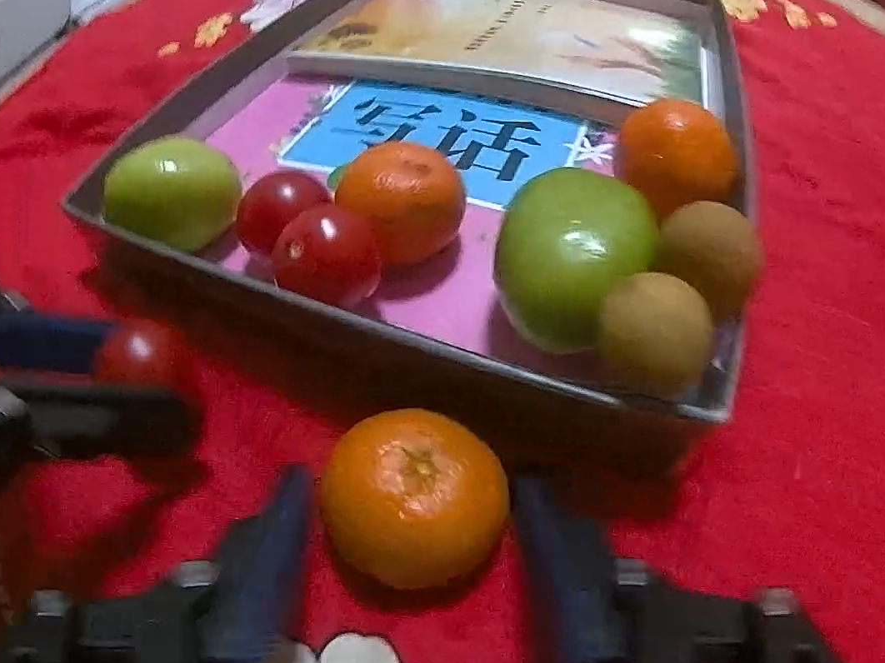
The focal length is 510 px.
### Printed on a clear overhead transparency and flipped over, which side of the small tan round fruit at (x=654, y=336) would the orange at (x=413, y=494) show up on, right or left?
right

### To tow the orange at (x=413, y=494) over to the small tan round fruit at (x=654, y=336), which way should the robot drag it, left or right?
right

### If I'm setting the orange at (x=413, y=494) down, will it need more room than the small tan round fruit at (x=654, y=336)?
yes

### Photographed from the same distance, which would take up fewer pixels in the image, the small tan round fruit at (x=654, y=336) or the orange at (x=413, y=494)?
the small tan round fruit

